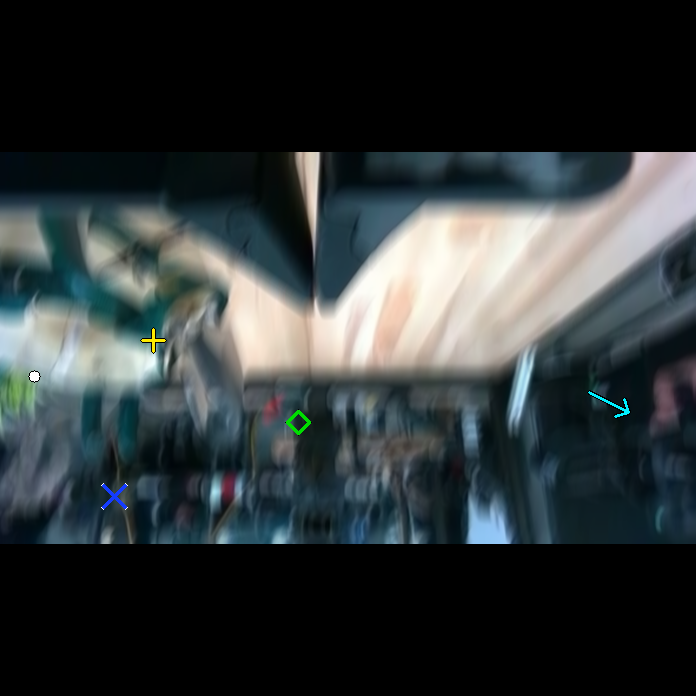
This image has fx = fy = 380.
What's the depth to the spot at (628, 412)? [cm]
75.5 cm
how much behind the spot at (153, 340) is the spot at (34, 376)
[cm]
7.4 cm
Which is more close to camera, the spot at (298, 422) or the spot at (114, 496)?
the spot at (298, 422)
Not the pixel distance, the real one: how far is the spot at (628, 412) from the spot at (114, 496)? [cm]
488.8 cm
